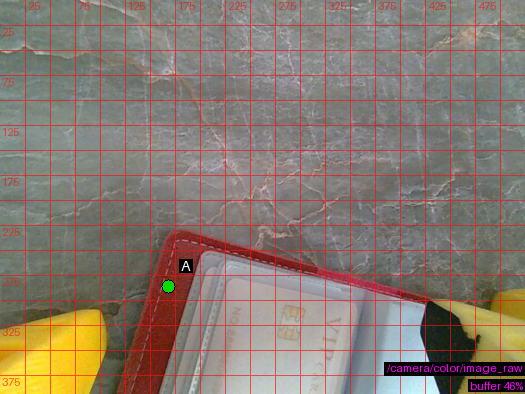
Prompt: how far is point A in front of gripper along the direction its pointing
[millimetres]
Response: 13 mm

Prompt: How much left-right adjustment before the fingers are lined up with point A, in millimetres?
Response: 31 mm to the left

